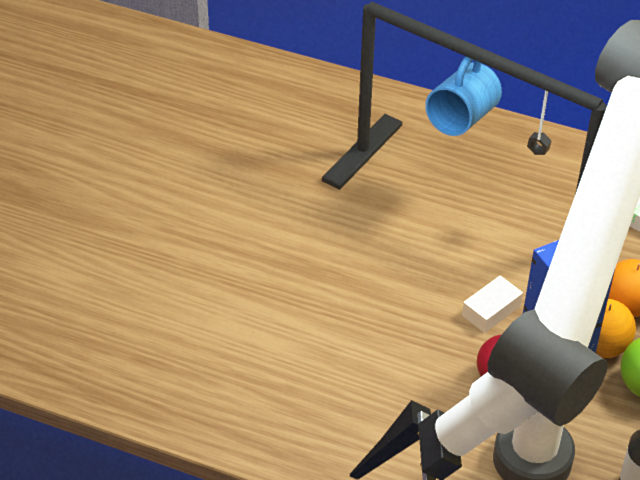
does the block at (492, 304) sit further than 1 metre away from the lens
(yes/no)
Yes
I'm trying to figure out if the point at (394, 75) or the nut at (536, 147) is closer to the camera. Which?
The nut at (536, 147)
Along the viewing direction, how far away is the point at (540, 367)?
Approximately 1.26 metres
